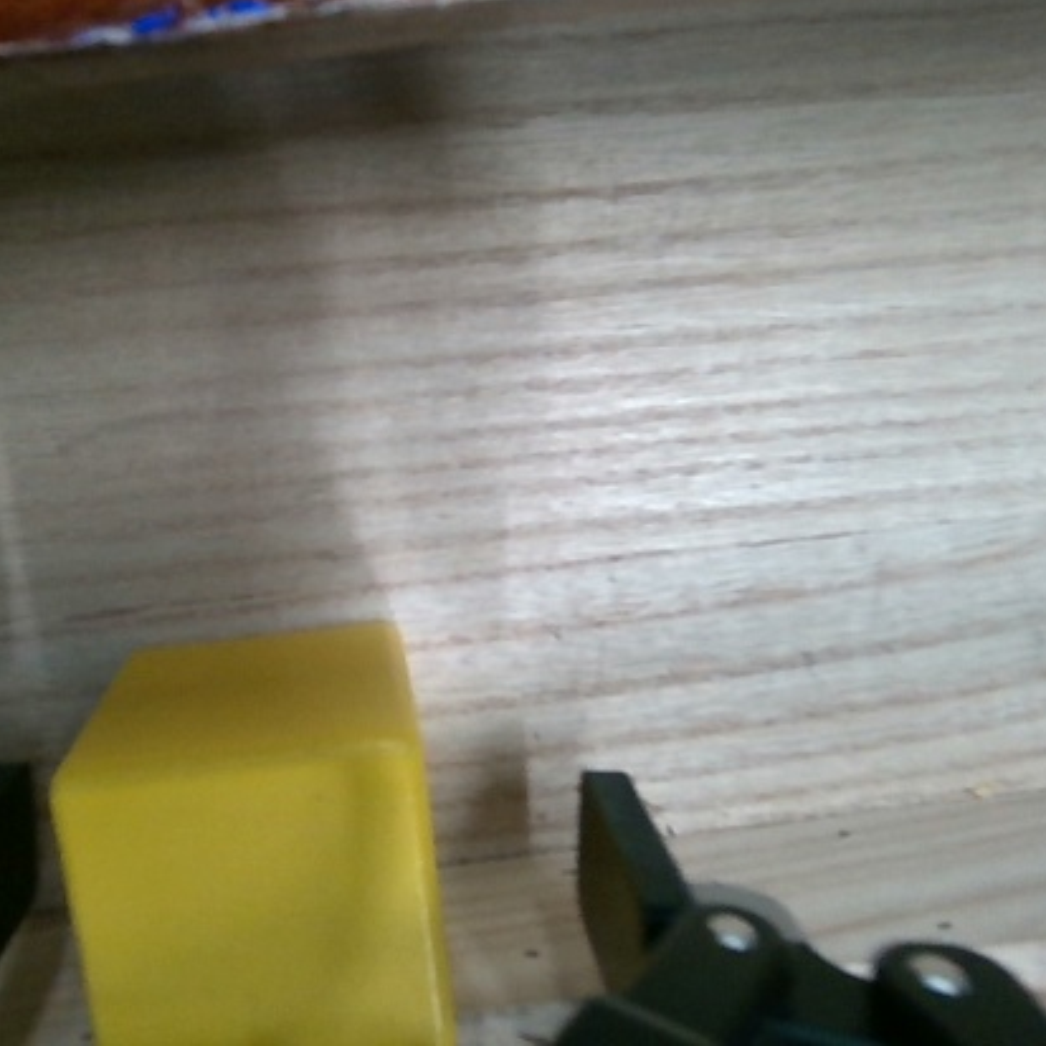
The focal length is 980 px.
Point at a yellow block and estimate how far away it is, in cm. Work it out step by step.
Position in the image: (241, 811)
Endpoints: (66, 874), (428, 831)
Span in pixels = sqrt((428 - 66)^2 + (874 - 831)^2) = 365 px
Real span: about 4.8 cm
Distance = focal length * real span / span in pixels = 980 * 4.8 / 365 = 12.9 cm
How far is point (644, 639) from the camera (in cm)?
17.7
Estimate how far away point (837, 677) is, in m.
0.180
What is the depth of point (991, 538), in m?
0.177
